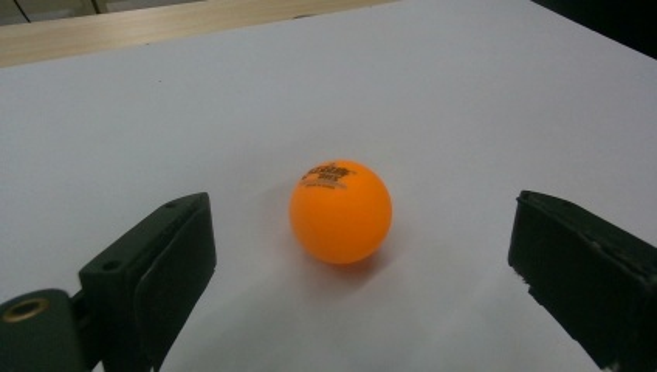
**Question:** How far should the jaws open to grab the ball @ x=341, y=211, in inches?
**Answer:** 1.5 in.

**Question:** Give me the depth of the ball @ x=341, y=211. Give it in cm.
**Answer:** 11.6 cm.

